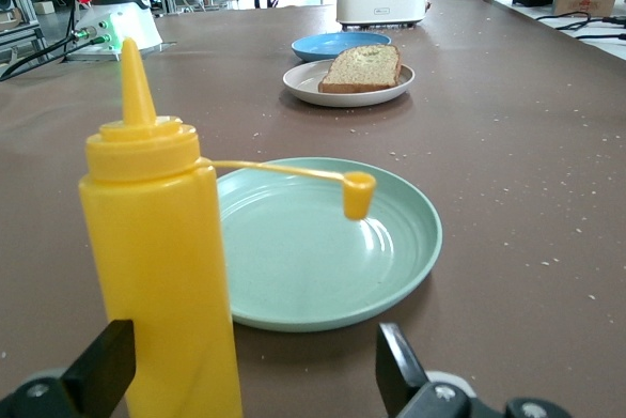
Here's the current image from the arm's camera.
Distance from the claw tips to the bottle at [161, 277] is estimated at 6 centimeters.
